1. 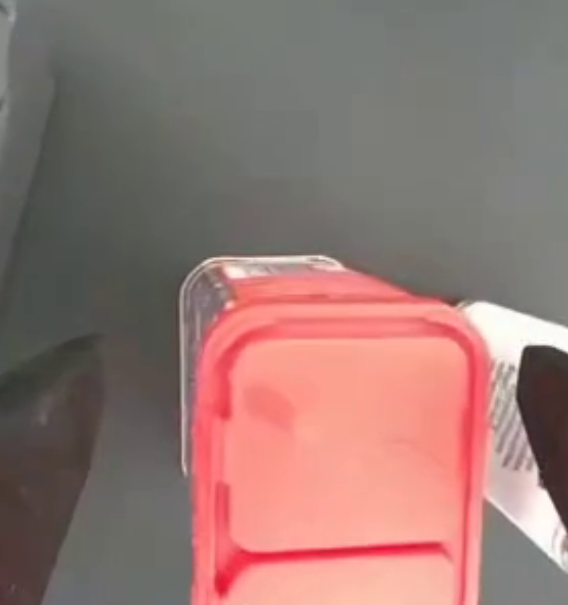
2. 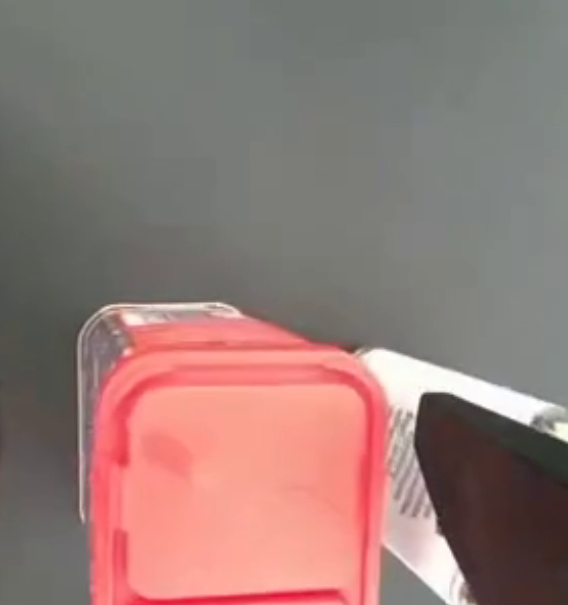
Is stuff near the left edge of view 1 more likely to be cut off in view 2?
yes
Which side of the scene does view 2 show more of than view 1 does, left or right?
right
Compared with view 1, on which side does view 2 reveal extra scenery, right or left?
right
